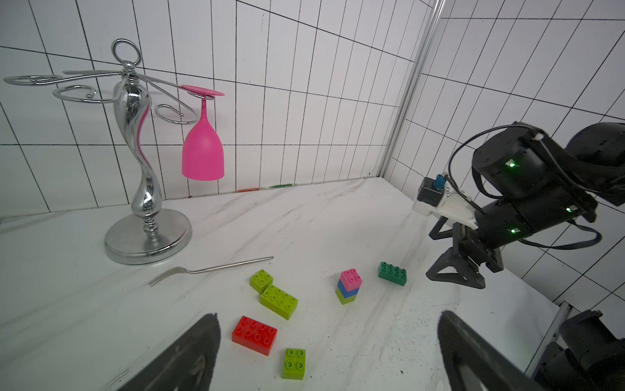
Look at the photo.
the pink brick near (350, 279) distance from lens (centimetres): 42.7
the metal fork near (179, 269) left/right of gripper: left
the lime brick near (276, 299) left-right relation to gripper: left
the pink brick near (350, 279) lateral displacement (centimetres): 5.3 to the right
end effector to the metal fork near (179, 269) axial (centimetres): 25.0
